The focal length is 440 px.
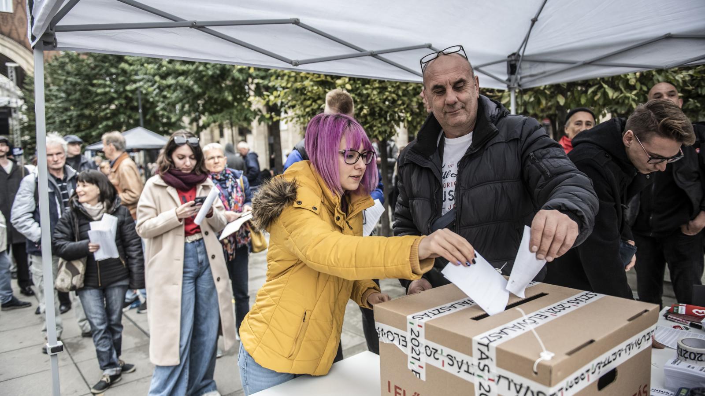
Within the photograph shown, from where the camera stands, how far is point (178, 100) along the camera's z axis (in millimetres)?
15773

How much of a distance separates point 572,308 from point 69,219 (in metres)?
4.12

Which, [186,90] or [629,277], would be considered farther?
[186,90]

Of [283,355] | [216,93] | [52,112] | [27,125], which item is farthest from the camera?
[27,125]

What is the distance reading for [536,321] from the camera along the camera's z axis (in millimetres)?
1064

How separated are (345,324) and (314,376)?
3304mm

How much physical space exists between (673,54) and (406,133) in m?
15.5

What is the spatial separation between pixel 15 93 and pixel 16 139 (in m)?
10.1

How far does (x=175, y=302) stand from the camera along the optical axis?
306 cm

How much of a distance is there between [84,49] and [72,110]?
2789 centimetres

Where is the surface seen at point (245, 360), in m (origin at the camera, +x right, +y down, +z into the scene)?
(-0.44, 0.67, 1.80)

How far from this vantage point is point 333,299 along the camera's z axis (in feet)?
5.58

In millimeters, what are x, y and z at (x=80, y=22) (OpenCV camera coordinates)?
(-1469, -948, 2375)

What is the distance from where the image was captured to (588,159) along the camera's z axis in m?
2.30

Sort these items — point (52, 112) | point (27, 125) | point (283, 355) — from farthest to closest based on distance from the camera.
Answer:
point (27, 125)
point (52, 112)
point (283, 355)

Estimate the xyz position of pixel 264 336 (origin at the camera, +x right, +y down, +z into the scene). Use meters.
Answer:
(-0.34, 0.54, 1.70)

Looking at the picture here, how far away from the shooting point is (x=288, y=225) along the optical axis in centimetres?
153

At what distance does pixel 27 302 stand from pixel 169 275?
4.76 metres

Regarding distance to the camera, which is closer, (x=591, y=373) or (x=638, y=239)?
(x=591, y=373)

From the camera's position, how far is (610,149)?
2.32 m

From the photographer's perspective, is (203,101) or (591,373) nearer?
(591,373)

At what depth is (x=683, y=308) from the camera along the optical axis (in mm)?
2201

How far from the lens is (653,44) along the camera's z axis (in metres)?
3.70
